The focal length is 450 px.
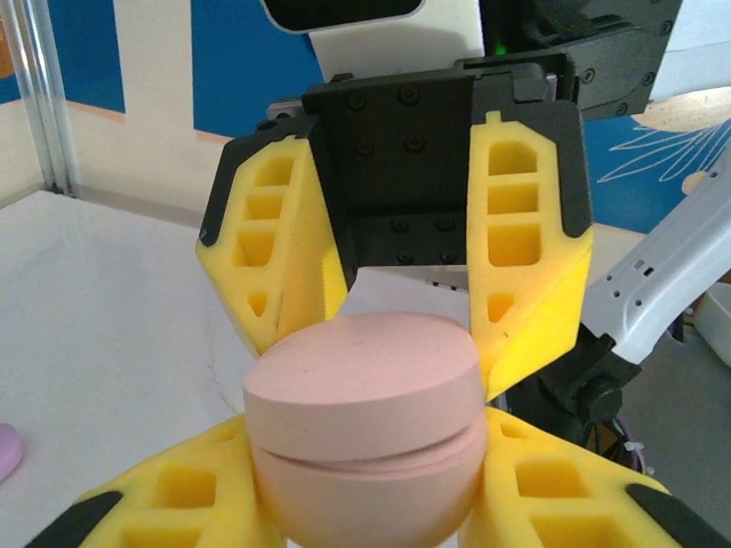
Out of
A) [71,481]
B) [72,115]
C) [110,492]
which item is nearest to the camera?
[110,492]

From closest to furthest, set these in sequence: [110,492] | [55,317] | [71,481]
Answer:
[110,492] → [71,481] → [55,317]

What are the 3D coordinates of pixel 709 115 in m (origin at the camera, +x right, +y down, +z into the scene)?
(0.442, -0.201, 0.572)

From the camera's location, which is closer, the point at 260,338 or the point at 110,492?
the point at 110,492

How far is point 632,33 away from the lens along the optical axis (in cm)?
18.6

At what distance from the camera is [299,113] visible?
5.74 inches

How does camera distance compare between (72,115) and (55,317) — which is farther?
(72,115)

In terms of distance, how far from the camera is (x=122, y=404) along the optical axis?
1.367 feet

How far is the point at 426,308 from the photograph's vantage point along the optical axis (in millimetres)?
628

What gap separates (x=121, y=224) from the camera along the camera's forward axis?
0.67m

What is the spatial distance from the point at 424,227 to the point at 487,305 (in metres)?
0.07

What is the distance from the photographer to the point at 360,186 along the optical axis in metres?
0.15

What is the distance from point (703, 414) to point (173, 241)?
0.74 meters

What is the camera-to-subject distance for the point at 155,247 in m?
0.63

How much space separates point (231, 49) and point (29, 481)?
554 mm

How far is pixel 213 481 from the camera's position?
67mm

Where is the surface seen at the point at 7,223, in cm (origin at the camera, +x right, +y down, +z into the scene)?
(-50.1, -6.8, 62.0)

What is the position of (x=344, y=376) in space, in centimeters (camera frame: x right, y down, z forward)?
(-0.3, 1.6, 6.7)

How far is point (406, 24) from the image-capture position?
12.9 centimetres

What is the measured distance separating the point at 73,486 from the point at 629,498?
1.365ft

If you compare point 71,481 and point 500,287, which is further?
point 71,481

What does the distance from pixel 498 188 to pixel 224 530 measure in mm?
84

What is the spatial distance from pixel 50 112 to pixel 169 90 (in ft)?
0.66
